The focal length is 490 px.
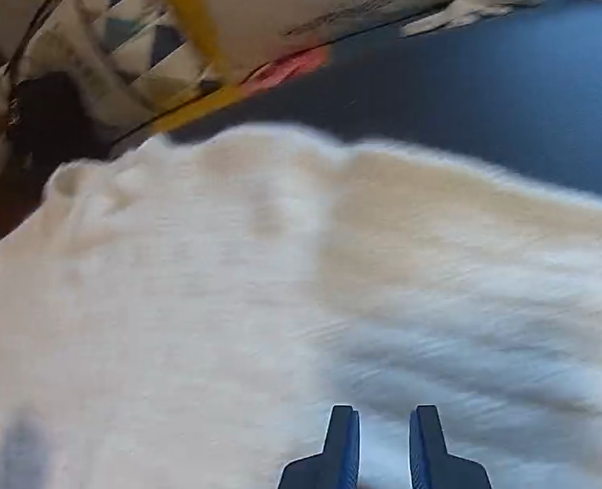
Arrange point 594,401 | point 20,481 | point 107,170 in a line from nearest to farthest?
point 594,401
point 20,481
point 107,170

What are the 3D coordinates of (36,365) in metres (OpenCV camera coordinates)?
(-0.198, 0.082, 0.311)

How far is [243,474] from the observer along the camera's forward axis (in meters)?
0.18

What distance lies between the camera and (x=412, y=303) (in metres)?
0.18

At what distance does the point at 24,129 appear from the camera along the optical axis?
74.6 cm

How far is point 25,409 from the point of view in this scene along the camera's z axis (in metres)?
0.30

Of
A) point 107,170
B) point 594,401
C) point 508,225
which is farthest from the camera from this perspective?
point 107,170

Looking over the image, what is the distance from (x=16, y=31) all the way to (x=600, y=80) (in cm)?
106.9

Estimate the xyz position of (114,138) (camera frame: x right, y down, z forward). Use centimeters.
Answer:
(-36.0, -20.2, 86.5)

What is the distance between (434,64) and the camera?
0.26 metres

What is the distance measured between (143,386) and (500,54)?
258 mm

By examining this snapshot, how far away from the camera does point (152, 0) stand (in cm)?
68.4

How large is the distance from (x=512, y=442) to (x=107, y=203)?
0.31 metres

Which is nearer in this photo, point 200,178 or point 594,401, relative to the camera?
point 594,401

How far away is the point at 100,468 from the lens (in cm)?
22.9

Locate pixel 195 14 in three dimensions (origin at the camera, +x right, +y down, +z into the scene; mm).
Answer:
(-175, -352, 680)

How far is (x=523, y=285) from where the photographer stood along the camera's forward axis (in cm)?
15.7

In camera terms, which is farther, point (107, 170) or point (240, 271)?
point (107, 170)

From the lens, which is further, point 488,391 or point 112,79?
point 112,79

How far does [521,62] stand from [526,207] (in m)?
0.10

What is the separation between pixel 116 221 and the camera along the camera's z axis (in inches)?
12.84

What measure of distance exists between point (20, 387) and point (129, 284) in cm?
13.9

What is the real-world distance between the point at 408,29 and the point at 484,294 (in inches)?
19.79
